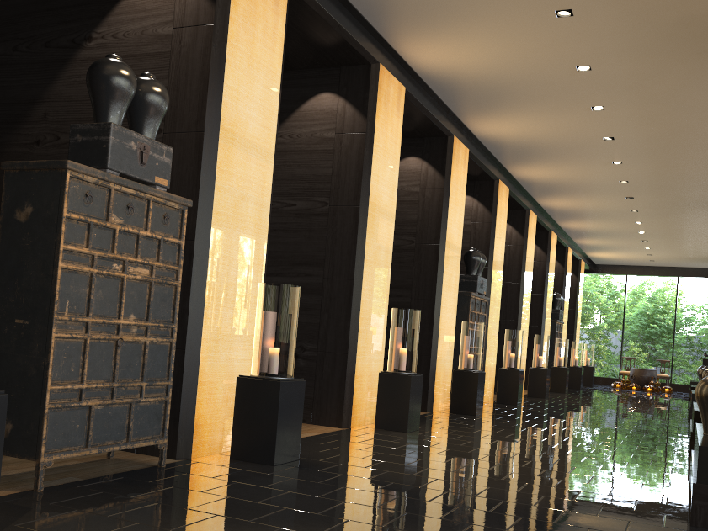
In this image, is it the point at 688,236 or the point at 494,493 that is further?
the point at 688,236

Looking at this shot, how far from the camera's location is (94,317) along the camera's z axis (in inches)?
182

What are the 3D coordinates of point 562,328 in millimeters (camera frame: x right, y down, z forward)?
(6017, 1820, 21311)

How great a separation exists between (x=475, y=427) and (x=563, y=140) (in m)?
5.13

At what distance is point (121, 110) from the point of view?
486cm

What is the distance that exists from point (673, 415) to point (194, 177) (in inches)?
464

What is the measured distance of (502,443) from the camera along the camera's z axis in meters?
8.01

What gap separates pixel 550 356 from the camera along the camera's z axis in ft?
66.5

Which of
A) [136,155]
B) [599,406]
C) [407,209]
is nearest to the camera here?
[136,155]

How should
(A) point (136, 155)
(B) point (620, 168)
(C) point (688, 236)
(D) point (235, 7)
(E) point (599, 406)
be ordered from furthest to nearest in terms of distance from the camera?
(C) point (688, 236), (E) point (599, 406), (B) point (620, 168), (D) point (235, 7), (A) point (136, 155)

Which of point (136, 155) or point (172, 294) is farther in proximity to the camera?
point (172, 294)

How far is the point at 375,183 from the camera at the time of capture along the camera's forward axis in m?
8.70

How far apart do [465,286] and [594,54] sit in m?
5.09

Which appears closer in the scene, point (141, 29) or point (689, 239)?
point (141, 29)

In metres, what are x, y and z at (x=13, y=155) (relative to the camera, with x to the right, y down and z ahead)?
(-2.96, -0.95, 6.61)

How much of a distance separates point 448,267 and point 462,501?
22.1 feet

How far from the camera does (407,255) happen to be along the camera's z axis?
11306 millimetres

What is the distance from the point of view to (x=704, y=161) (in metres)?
12.4

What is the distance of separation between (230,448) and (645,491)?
11.0 feet

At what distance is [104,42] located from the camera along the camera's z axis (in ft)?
20.7

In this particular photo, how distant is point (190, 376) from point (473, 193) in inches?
368

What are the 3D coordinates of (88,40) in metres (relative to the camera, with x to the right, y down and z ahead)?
(-2.21, -1.86, 6.39)

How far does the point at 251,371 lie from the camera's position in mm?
5884
